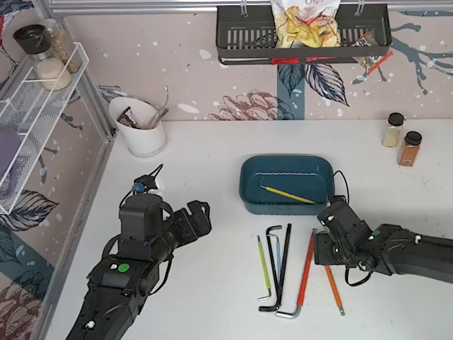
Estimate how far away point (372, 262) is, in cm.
66.8
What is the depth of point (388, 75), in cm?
117.5
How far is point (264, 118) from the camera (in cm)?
127.0
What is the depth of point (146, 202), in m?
0.622
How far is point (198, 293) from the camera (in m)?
0.885
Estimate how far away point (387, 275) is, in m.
0.662
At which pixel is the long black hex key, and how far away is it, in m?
(289, 227), 1.003 m
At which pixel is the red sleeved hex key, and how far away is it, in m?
(304, 280), 0.913 m
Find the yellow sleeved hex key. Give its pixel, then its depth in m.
(260, 179), 1.092 m
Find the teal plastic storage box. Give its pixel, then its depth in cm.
(267, 183), 109.8 cm
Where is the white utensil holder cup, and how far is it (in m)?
(144, 135), 1.122 m
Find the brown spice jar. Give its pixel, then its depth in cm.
(408, 157), 110.1 cm
